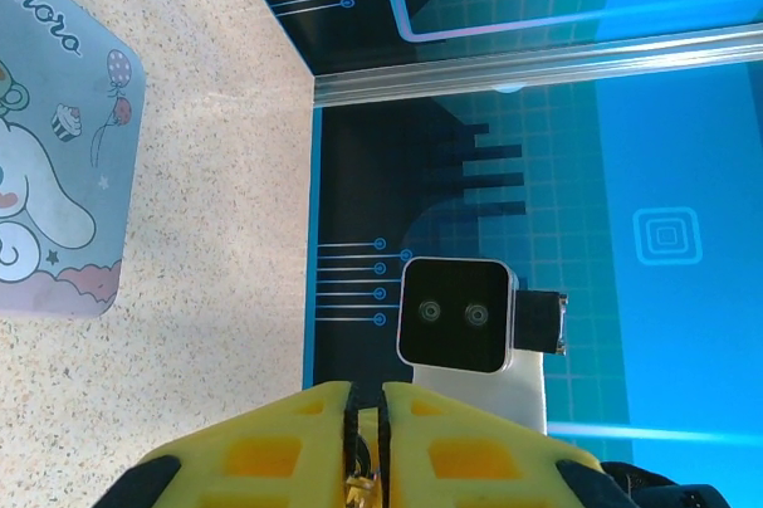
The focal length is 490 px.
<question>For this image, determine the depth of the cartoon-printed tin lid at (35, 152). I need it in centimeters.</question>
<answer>approximately 18.2cm</answer>
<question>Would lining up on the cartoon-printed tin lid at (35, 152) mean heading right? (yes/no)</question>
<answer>no</answer>
